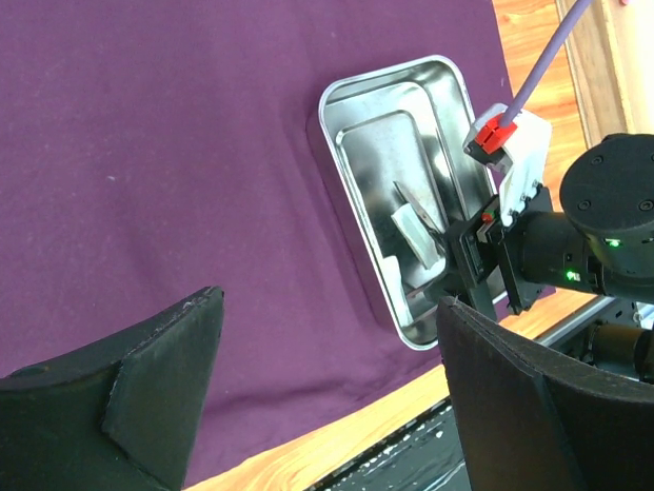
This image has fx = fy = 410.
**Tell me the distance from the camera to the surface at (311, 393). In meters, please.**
0.352 m.

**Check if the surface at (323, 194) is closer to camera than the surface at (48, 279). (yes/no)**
No.

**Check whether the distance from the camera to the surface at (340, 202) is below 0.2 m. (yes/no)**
No.

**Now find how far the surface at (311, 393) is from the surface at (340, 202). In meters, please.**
0.165 m.

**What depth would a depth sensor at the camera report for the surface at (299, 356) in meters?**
0.355 m.

